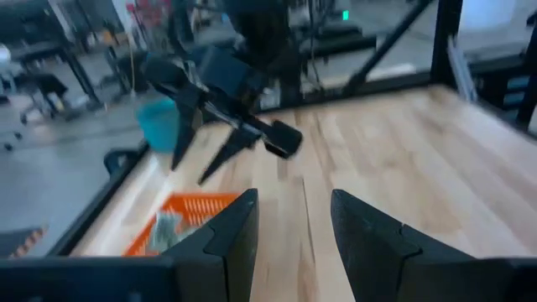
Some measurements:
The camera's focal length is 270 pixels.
1. How far is the basket @ (x=198, y=206) from where the fingertips are in cm?
29.8 centimeters
